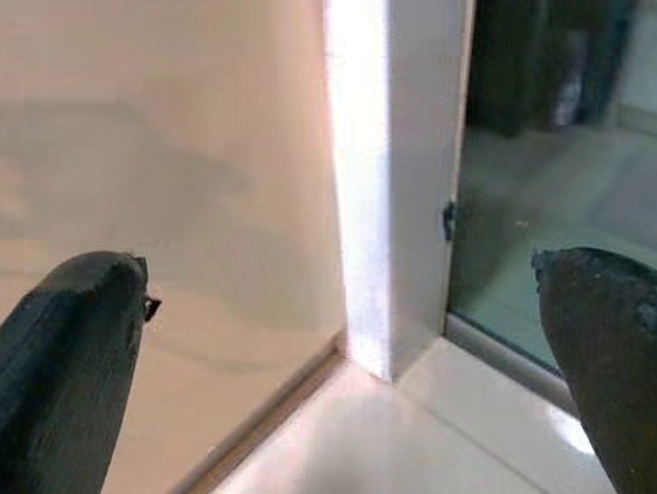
Quick one: depth of the pale tiled floor at (415, 477) in cm? Answer: 81.8 cm
Determine whether the white door post at (400, 117) is positioned at a distance of less than 28 cm from the camera. Reply YES or NO. Answer: NO
Could you check which is nearer to the camera, pixel (293, 56) or pixel (641, 387)? Answer: pixel (641, 387)
please estimate depth for pixel (395, 376)
Use cm. Answer: 89.1 cm
